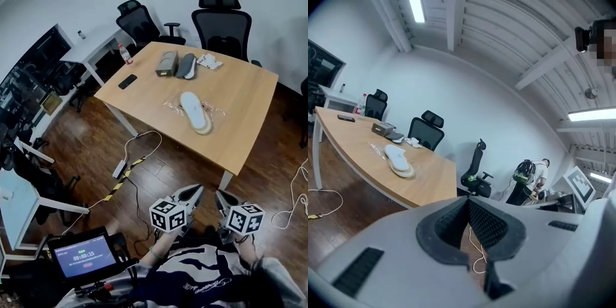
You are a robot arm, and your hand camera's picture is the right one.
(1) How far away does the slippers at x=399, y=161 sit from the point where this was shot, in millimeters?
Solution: 392 mm.
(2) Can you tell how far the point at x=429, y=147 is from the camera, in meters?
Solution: 1.35 m.
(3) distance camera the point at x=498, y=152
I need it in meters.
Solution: 1.95 m.
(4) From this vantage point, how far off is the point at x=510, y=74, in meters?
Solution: 1.50 m.
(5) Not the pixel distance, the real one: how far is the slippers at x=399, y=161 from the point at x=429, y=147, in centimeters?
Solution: 99 cm.
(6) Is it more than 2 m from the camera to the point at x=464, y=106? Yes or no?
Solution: No.
